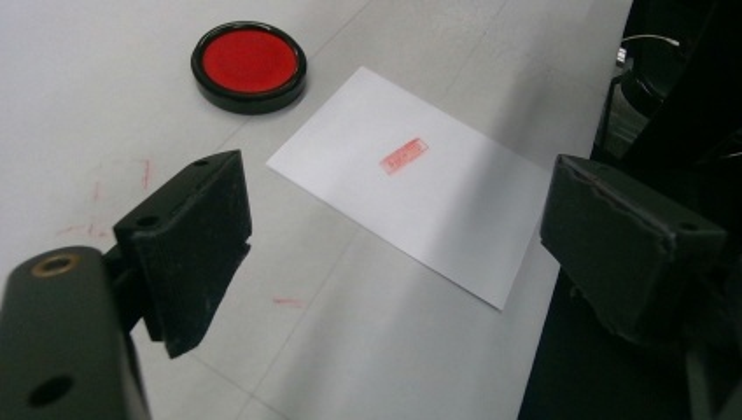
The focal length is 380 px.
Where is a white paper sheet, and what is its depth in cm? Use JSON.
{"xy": [424, 179], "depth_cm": 22.7}
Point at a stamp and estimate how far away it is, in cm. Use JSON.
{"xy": [413, 149], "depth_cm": 23.7}
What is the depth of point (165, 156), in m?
0.21
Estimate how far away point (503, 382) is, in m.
0.18
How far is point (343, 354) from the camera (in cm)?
17.3
